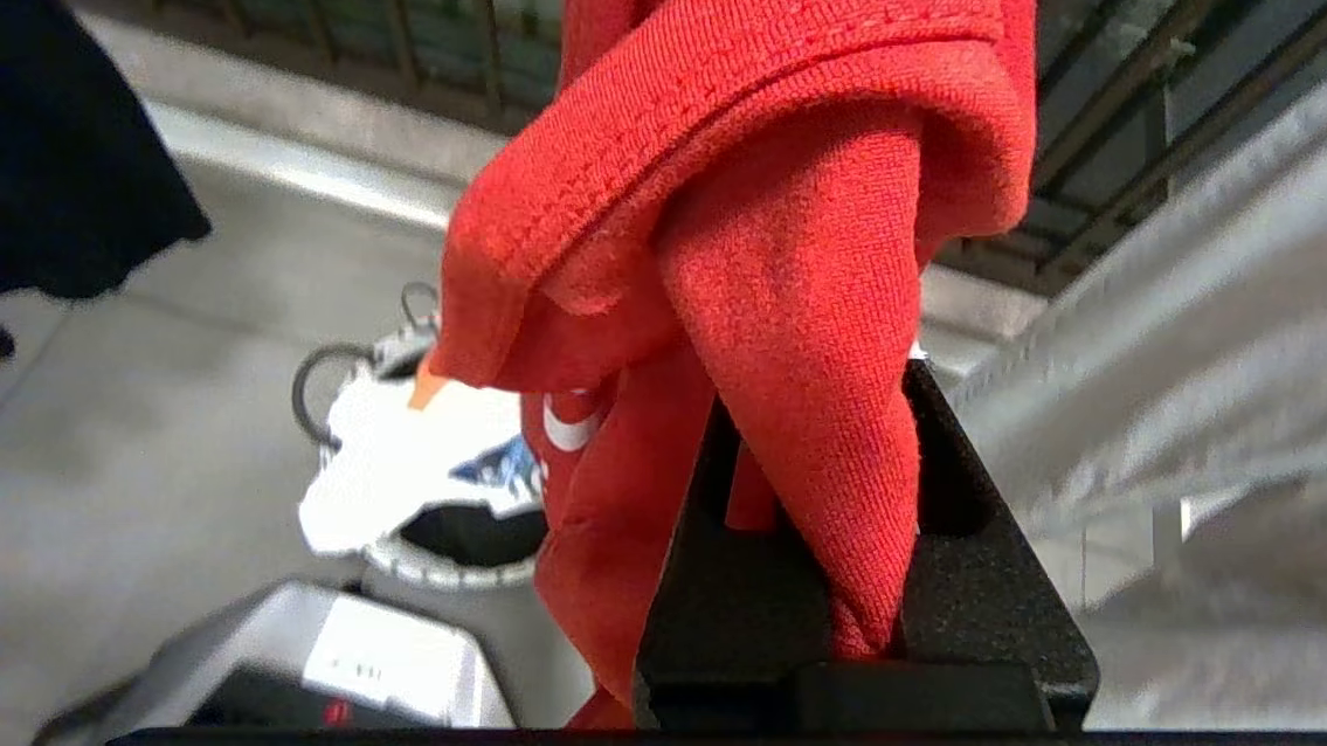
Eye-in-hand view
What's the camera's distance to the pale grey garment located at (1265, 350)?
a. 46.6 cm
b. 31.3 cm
a.

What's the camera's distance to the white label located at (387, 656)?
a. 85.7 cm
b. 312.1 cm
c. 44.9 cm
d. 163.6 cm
a.

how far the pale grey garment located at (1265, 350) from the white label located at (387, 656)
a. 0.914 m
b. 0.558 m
a.

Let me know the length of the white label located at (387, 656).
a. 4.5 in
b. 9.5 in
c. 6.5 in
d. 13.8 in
c.

